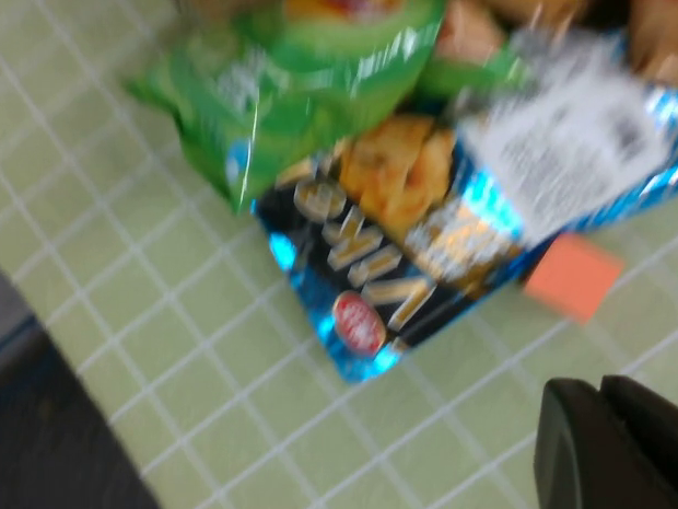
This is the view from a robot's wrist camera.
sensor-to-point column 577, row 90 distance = 33.0 centimeters.
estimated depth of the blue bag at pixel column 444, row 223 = 33.7 centimeters.
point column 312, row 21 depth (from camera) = 31.2 centimeters.
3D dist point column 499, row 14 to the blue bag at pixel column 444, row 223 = 11.0 centimeters.
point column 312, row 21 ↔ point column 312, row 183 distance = 8.6 centimeters.
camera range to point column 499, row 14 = 34.2 centimeters.
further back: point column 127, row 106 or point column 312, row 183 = Point column 127, row 106.
